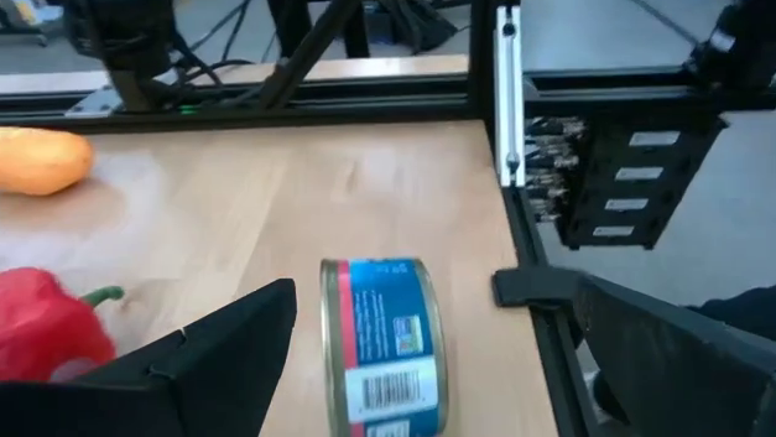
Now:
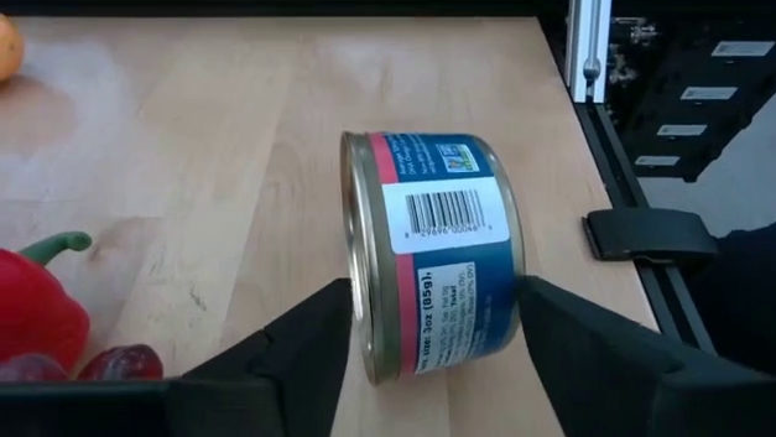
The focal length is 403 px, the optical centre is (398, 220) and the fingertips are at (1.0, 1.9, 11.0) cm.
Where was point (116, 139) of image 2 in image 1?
[151, 222]
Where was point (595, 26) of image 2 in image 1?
[512, 129]
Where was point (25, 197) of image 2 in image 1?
[83, 265]
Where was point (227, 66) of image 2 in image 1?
[236, 166]
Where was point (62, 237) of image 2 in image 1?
[106, 289]
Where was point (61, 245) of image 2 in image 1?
[104, 295]
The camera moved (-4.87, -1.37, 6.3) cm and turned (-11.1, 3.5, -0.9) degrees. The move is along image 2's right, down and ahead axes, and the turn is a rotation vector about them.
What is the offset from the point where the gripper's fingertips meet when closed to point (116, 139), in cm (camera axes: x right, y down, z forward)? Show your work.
In image 1: (151, 222)
Lens distortion: small
With the camera's turn undone = (151, 222) rotated by (11.1, -3.5, 0.9) degrees = (111, 137)
Shift in x = 111 - 116 = -5 px, too small to triangulate
Estimated depth ≈ 24.2 cm
Right of the camera ≈ -17.1 cm
Down from the camera ≈ -5.0 cm
From the fingertips = (right, down, depth) - fingertips = (-17.1, -5.0, 24.2) - (1.0, 1.9, 11.0) = (-18.1, -6.9, 13.2) cm
Between the fingers? no
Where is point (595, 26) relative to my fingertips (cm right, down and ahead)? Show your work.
In image 1: (512, 129)
Lens distortion: small
With the camera's turn undone = (512, 129) rotated by (11.1, -3.5, 0.9) degrees = (494, 46)
Shift in x = 494 - 595 = -101 px
Pixels from centre = 494 - 398 = 96 px
Depth = (focal length · move right - pixels from centre · move ahead) / shift = (403 · (-4.87) - 96 · 6.3) / (-101) = (-1962.61 - 604.8) / (-101) = -2567.41 / (-101) = 25.4 cm
Right of the camera ≈ 12.6 cm
Down from the camera ≈ -12.4 cm
From the fingertips = (right, down, depth) - fingertips = (12.6, -12.4, 25.4) - (1.0, 1.9, 11.0) = (11.6, -14.3, 14.4) cm
Between the fingers? no
